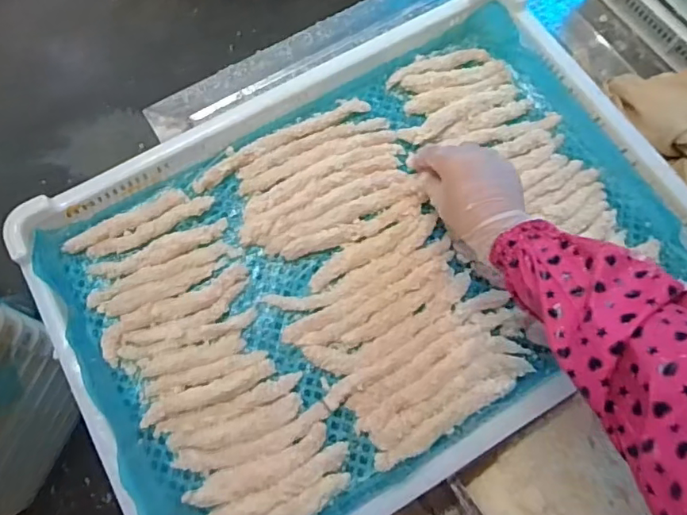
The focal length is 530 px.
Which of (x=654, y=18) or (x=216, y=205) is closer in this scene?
(x=216, y=205)

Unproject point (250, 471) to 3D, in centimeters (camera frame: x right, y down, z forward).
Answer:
(-8.2, 18.3, 46.3)

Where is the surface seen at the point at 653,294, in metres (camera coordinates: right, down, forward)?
(0.195, 0.023, 0.363)

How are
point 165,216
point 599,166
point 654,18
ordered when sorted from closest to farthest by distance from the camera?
point 165,216, point 599,166, point 654,18

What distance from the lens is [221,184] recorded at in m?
0.55

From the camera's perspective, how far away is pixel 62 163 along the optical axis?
5.181 feet

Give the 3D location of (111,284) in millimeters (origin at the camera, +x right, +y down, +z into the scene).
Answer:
(-230, 26, 508)

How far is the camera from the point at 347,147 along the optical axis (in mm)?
570

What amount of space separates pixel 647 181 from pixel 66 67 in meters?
1.65

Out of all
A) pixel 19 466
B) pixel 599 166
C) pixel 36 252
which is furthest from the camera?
pixel 19 466

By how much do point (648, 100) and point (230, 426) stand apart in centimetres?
57.6

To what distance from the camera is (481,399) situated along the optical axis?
504 millimetres

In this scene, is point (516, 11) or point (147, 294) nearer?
point (147, 294)

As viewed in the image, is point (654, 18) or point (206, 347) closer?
point (206, 347)

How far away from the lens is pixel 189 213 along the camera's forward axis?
1.744 feet

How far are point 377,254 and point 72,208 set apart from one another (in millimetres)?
302

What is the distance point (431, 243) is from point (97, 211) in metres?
0.34

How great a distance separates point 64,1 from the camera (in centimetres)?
166.1

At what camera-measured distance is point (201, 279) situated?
0.52m

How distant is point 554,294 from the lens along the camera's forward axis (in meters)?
0.39

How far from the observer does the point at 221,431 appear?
1.538 ft

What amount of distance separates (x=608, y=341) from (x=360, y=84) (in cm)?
37.8

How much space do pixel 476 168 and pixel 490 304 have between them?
14.6cm
